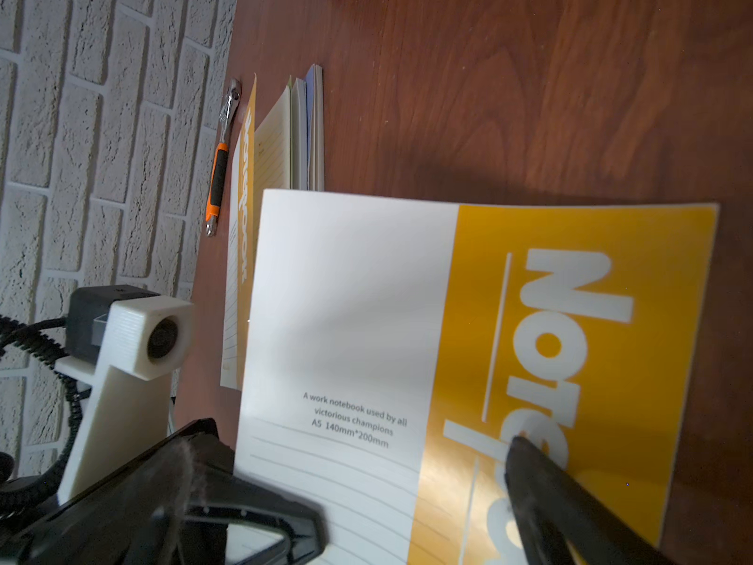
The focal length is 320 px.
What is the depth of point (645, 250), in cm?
8.2
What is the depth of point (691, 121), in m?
0.078
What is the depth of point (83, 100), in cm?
47.1
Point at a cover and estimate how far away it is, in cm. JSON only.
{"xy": [352, 303], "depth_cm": 12.2}
